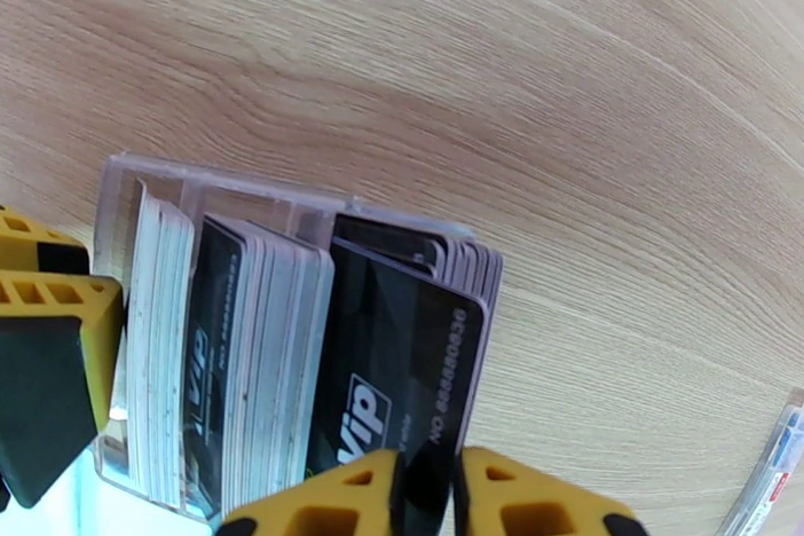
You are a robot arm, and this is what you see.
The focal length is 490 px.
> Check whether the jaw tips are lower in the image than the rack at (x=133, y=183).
Yes.
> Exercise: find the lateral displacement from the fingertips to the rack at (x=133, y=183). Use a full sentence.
The left-right offset of the rack at (x=133, y=183) with respect to the end effector is 106 millimetres to the left.
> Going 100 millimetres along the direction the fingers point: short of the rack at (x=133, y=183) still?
No
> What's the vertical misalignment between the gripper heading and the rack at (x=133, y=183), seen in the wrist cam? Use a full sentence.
Viewed through the wrist-mounted camera, the rack at (x=133, y=183) is displaced vertically from the gripper's boresight by 30 millimetres up.
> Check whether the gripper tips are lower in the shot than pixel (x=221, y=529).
No.
